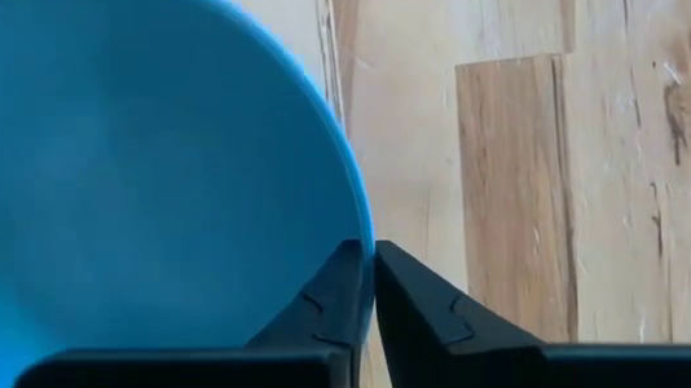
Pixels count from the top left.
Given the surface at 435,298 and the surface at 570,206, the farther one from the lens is the surface at 570,206.
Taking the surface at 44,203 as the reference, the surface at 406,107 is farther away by 0.033 m.
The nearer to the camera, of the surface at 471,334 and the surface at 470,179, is the surface at 471,334.
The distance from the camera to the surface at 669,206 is 0.167 m.
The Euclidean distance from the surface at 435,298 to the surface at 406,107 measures 0.106 m.
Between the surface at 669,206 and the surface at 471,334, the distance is 0.152 m.
